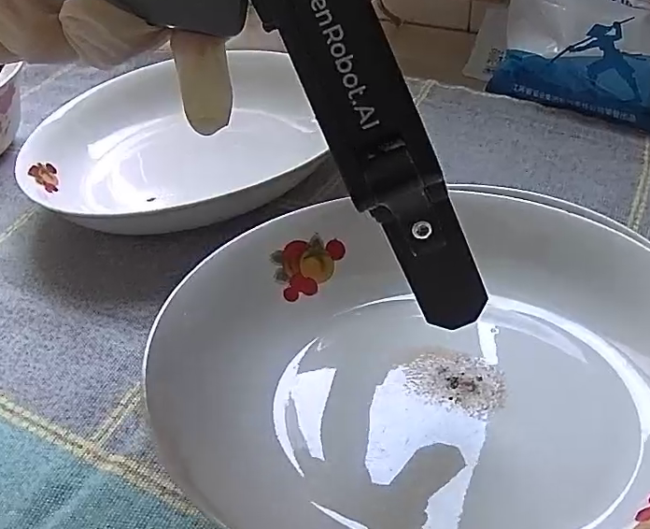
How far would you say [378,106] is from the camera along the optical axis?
0.14 m

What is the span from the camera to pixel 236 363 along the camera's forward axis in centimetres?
20.0

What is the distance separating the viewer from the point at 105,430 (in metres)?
0.24

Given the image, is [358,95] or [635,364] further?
[635,364]

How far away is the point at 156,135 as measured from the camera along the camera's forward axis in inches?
15.86

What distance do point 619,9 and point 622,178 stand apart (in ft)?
0.41

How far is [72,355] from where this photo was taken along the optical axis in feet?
0.89

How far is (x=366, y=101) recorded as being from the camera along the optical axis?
144 mm

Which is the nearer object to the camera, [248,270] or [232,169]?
[248,270]

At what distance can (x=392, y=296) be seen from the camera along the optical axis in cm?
23.3

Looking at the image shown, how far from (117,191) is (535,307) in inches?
9.28

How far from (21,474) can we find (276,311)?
11.2cm

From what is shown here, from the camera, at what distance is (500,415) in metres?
0.19

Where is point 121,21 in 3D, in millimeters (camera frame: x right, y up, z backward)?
(-57, 68, -179)

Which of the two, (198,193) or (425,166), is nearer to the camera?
(425,166)

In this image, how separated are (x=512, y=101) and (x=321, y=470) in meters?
0.31

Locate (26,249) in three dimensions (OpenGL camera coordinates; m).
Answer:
(-0.154, 0.013, -0.337)

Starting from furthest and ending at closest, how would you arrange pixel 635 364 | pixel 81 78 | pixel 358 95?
pixel 81 78, pixel 635 364, pixel 358 95

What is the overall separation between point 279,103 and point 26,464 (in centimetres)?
25.2

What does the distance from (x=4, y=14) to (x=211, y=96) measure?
67mm

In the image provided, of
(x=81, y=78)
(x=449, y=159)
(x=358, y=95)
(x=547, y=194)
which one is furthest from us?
(x=81, y=78)

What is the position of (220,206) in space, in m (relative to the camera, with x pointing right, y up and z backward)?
(-0.045, 0.026, -0.301)

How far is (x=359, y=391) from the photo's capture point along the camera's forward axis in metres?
0.21
